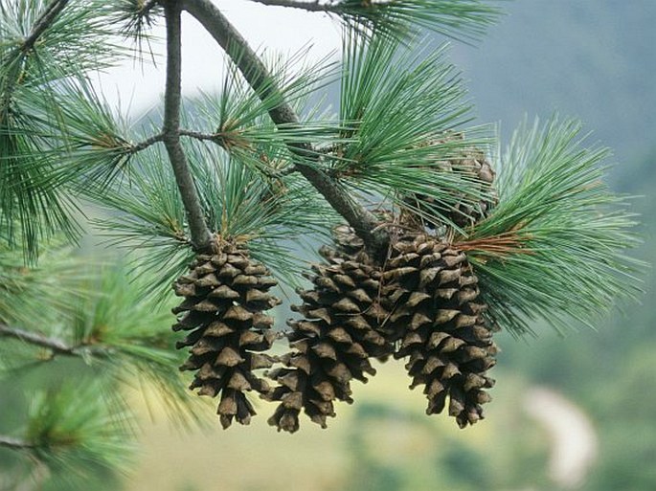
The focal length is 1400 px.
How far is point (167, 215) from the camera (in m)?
1.018
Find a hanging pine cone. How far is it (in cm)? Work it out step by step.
Pixel: (331, 336)
Opposite edges: (291, 432), (360, 240)
Size in the image = sqrt((360 - 291)^2 + (432 - 240)^2) = 204 px
Actual size: about 14.2 cm
Depth = focal length * actual size / size in the image = 1400 * 14.2 / 204 = 97.5 cm
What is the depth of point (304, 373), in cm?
97.4
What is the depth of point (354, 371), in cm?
98.3
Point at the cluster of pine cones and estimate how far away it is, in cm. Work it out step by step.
Pixel: (337, 329)
Opposite edges: (176, 329), (486, 323)
Size in the image = sqrt((486 - 176)^2 + (329 - 323)^2) = 310 px
Actual size: about 21.4 cm
Depth = focal length * actual size / size in the image = 1400 * 21.4 / 310 = 96.6 cm
